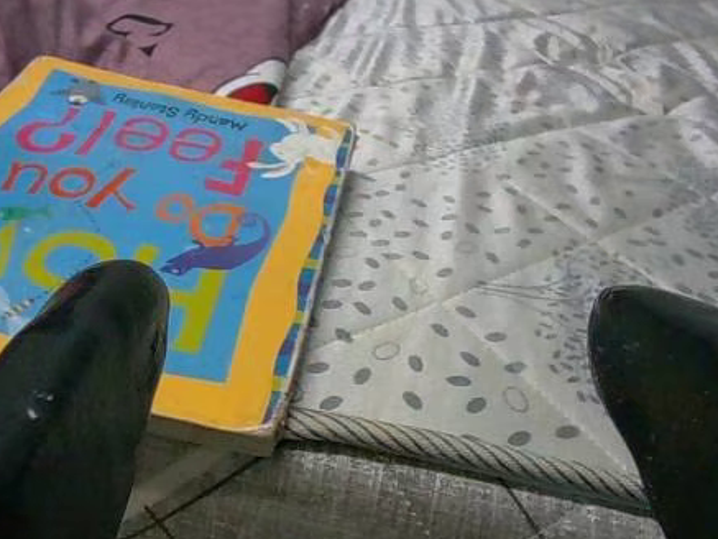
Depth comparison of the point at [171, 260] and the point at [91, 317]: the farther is the point at [171, 260].
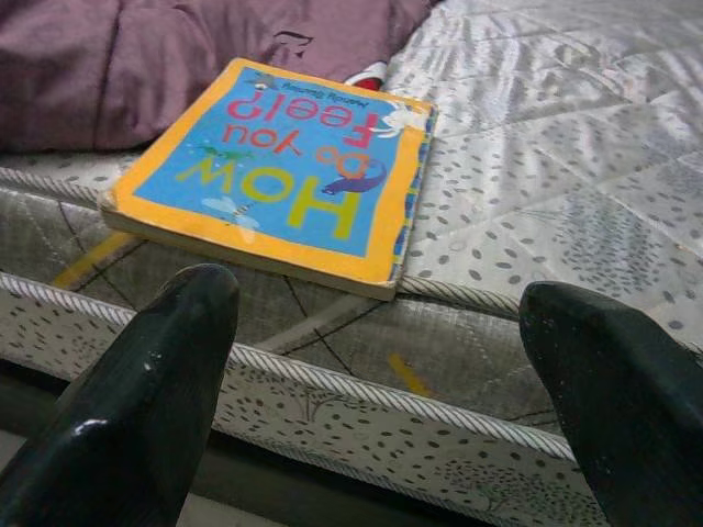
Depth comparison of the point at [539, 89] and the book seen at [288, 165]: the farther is the point at [539, 89].
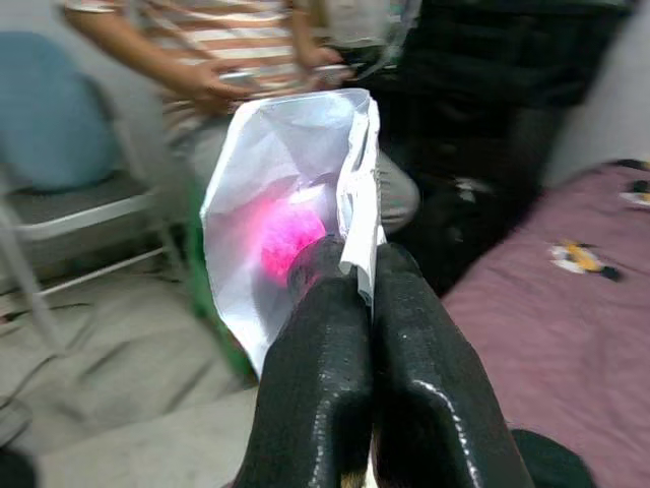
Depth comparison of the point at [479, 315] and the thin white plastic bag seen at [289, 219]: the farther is the point at [479, 315].
